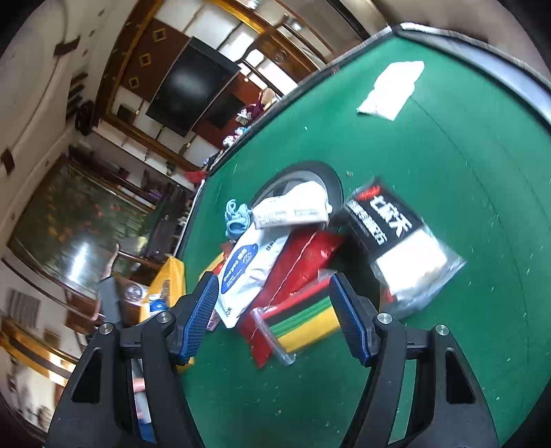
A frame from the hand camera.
Input: The spot at pixel <205, 220>: less than 900 millimetres from camera?
Output: yes
Input: What's the depth of the spot at pixel <237, 112> in this frame?
Output: approximately 2407 millimetres
Input: how far is the spot at pixel <324, 262> from the spot at pixel <370, 115> in real life
Output: approximately 233 millimetres
